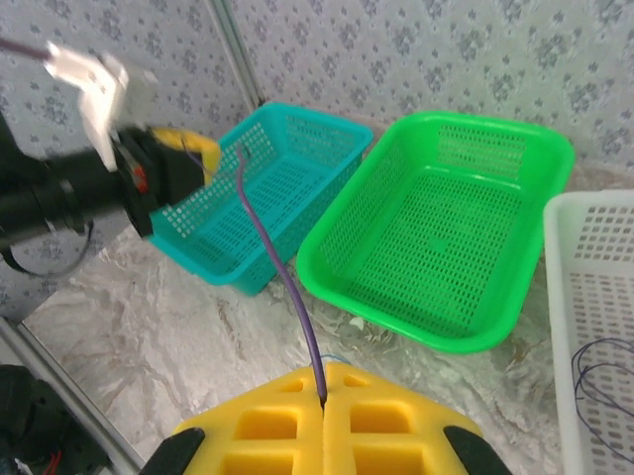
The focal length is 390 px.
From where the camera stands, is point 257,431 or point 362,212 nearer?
point 257,431

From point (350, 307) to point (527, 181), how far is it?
35.8cm

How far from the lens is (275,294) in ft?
1.927

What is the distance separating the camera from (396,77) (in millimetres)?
729

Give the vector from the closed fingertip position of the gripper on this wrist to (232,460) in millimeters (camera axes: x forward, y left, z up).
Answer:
(-35, 14, 1)

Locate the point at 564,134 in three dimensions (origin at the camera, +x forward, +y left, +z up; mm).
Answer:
(621, -398, 169)

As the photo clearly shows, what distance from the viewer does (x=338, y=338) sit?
0.518 m

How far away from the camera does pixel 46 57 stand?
26.1cm

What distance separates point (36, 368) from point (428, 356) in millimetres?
595

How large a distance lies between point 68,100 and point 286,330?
22.11 inches

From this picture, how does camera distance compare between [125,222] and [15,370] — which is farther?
[125,222]

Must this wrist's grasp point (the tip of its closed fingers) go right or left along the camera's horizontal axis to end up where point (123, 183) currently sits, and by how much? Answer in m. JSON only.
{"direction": "left", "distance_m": 0.152}

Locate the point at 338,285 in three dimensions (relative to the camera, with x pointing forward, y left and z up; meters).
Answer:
(0.559, -0.029, -0.069)

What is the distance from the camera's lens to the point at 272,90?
96.8cm

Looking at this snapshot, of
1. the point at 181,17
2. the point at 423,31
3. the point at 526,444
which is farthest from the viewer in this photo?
the point at 181,17

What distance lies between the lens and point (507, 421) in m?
0.413

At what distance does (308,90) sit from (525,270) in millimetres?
660

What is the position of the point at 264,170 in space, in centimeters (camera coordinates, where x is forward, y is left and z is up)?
(77.6, 10.9, 13.5)

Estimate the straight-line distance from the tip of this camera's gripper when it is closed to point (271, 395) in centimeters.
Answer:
2.1

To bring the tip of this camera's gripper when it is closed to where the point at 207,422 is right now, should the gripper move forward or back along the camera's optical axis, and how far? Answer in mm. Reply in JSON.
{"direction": "back", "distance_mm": 27}

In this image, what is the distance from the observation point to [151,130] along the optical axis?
1.076 feet

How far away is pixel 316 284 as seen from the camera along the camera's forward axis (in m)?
0.465

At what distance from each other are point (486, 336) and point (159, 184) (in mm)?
339

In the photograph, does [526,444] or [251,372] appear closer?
[526,444]

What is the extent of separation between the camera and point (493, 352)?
1.513ft

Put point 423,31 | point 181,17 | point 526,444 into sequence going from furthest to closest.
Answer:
point 181,17
point 423,31
point 526,444

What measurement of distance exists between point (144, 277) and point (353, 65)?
22.27 inches
